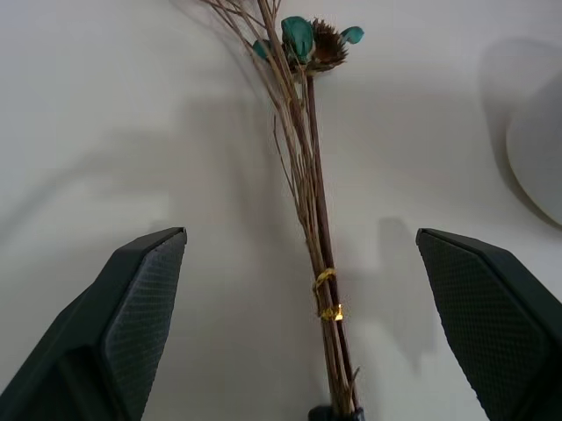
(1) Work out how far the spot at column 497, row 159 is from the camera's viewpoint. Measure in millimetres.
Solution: Roughly 158 millimetres
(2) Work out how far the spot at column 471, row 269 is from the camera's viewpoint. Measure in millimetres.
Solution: Roughly 77 millimetres
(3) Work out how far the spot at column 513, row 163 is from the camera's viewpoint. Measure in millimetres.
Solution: Roughly 150 millimetres
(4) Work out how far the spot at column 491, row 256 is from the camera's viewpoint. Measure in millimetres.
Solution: Roughly 75 millimetres
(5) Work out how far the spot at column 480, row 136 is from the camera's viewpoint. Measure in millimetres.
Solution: Roughly 161 millimetres
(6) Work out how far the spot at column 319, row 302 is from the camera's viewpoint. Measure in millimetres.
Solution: Roughly 104 millimetres
